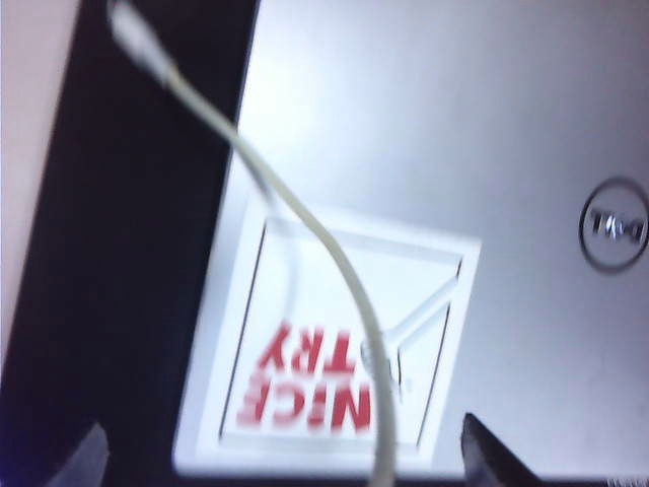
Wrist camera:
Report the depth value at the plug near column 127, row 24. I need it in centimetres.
about 15.4 cm

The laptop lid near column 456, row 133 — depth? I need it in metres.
about 0.179 m

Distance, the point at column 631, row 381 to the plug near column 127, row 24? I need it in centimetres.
about 26.1 cm

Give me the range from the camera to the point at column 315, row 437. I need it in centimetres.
about 17.2 cm

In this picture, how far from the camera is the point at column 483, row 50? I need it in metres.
about 0.179 m

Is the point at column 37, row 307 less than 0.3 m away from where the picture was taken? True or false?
true

